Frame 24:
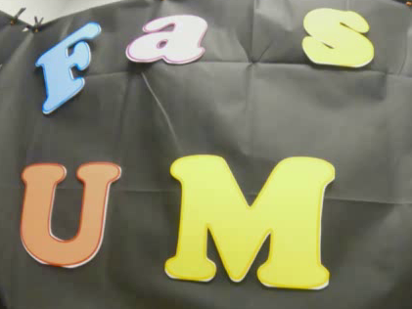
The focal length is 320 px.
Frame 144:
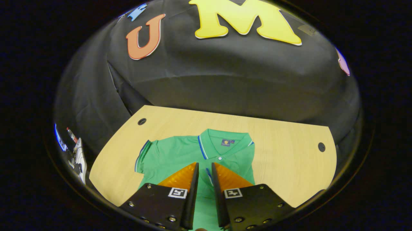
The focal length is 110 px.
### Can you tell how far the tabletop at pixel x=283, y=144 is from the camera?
265 mm.

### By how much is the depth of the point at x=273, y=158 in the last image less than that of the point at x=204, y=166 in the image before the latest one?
460 mm.

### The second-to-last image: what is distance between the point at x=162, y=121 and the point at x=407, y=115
590 mm.

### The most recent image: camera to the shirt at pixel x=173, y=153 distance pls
298 mm.

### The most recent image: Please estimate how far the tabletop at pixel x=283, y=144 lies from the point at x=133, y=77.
787 mm.

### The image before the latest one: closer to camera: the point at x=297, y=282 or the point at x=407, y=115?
The point at x=297, y=282.

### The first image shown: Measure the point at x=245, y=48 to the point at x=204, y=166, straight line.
399 mm.

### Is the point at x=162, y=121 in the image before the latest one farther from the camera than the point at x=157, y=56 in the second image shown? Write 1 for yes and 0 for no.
1

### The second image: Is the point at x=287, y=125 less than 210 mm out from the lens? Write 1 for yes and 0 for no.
0

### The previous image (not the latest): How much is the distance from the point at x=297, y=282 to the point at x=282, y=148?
325 mm.

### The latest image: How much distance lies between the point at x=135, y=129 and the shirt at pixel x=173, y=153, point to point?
273 mm.

